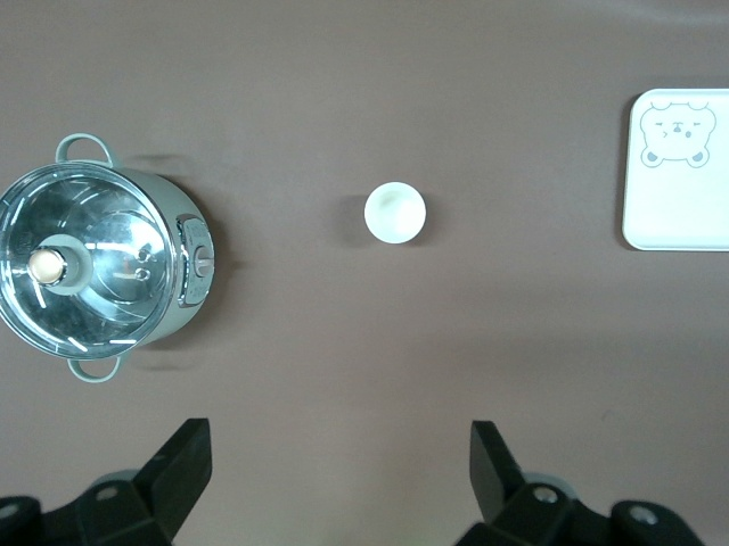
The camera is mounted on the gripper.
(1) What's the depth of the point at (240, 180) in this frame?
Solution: Roughly 0.648 meters
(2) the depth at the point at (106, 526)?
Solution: Roughly 0.091 meters
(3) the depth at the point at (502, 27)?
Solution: Roughly 0.610 meters
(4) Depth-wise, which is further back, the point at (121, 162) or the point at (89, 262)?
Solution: The point at (121, 162)
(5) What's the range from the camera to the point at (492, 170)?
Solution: Roughly 0.630 meters
